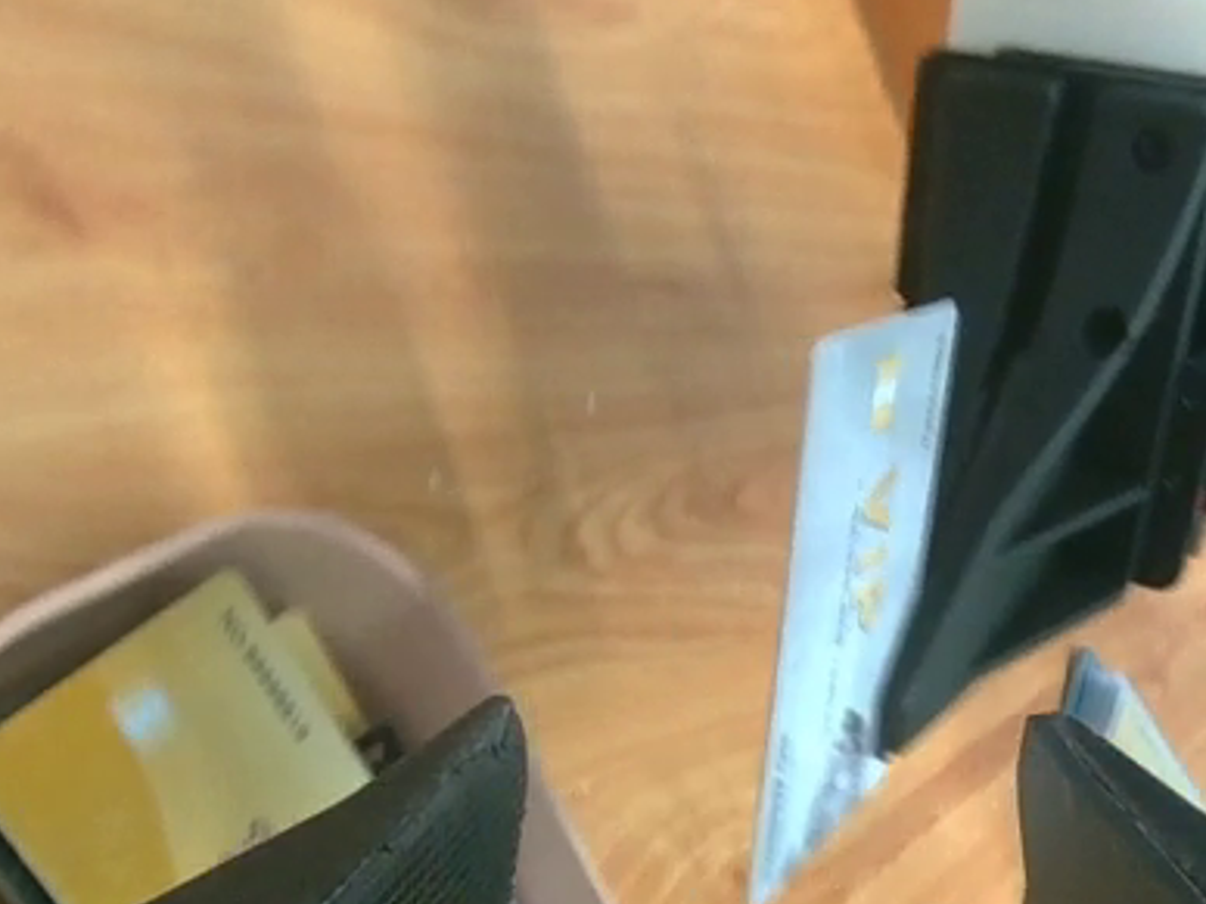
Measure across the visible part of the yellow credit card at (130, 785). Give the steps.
Real span ≈ 5.2 cm
Edges: (23, 857), (302, 671)
Span in pixels = √((302 − 23)² + (857 − 671)²) = 335 px
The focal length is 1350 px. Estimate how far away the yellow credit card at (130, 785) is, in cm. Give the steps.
Depth = focal length × real span ÷ span in pixels = 1350 × 5.2 ÷ 335 = 21.0 cm
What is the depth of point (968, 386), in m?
0.244
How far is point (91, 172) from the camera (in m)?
0.258
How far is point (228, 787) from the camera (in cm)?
21.1
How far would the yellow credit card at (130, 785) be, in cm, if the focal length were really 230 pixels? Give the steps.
Depth = focal length × real span ÷ span in pixels = 230 × 5.2 ÷ 335 = 3.6 cm
